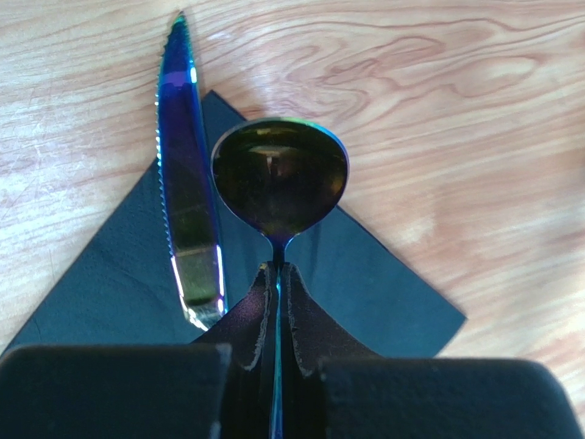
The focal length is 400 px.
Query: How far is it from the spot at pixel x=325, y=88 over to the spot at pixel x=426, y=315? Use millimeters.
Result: About 140 millimeters
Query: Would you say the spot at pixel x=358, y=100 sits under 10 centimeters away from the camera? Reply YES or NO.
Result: NO
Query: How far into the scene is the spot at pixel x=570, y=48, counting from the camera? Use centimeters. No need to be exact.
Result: About 18 centimeters
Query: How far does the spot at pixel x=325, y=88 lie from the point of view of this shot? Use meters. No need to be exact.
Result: About 0.15 meters
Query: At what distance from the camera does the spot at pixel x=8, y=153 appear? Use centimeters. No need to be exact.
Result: About 13 centimeters
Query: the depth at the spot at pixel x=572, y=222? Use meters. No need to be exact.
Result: About 0.23 meters
